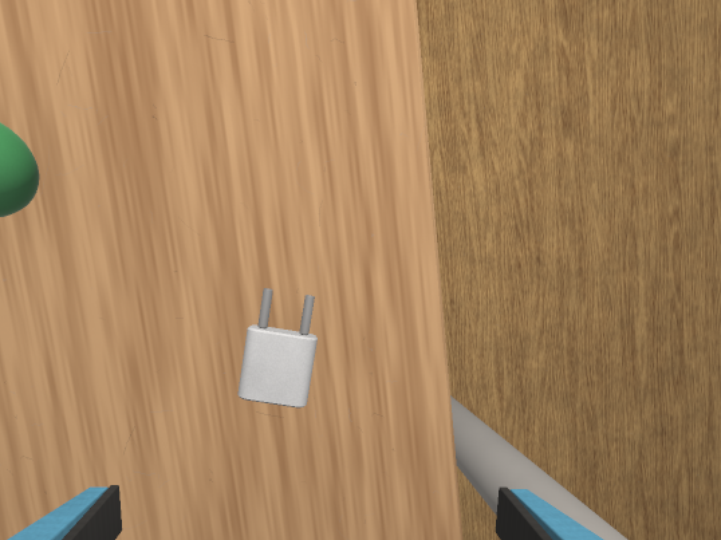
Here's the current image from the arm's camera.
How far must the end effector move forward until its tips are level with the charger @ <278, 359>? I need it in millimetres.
72mm
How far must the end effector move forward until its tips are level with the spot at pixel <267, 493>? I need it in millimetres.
83mm
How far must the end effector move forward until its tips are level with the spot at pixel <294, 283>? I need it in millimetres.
88mm
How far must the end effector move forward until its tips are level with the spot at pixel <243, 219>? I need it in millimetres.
89mm
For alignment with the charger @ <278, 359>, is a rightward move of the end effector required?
No
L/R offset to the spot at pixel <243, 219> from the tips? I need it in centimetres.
Left: 3.1cm
